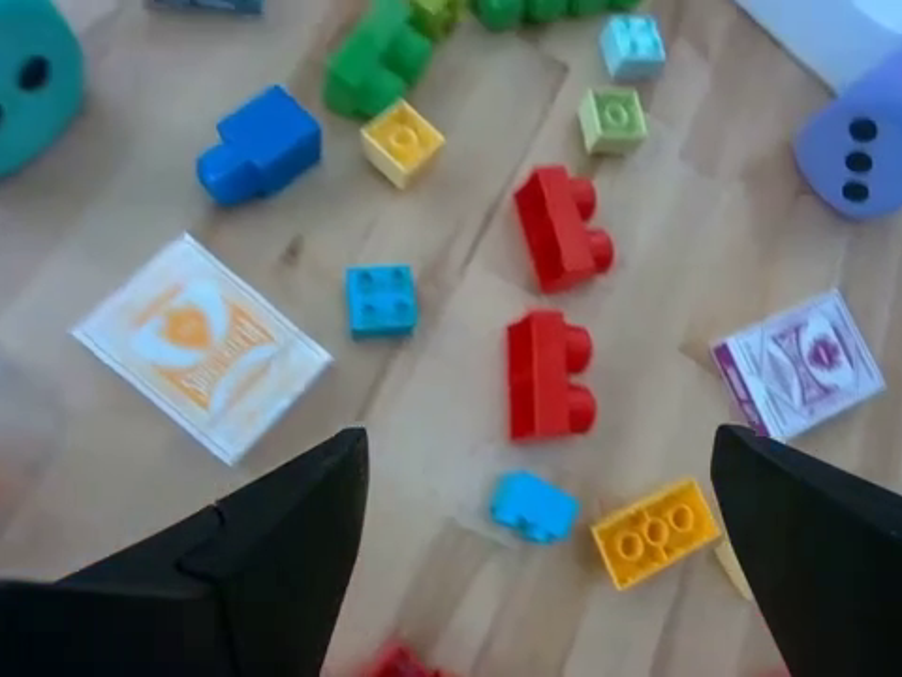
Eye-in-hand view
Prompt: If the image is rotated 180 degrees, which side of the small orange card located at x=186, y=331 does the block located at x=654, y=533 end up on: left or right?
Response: Left

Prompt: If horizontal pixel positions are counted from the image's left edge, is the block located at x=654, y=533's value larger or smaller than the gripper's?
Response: Larger

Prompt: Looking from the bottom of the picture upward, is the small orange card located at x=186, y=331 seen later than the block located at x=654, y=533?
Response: Yes

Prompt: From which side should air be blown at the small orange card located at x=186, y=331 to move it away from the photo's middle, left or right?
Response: Right

